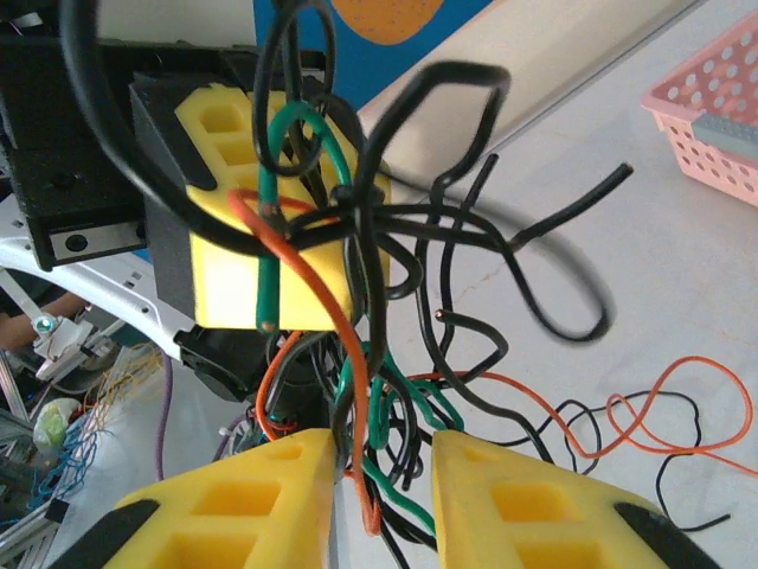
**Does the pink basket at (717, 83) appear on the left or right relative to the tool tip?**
right

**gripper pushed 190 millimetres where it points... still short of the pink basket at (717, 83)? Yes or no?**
yes

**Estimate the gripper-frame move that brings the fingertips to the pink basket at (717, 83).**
right by 256 millimetres / up by 51 millimetres / forward by 318 millimetres

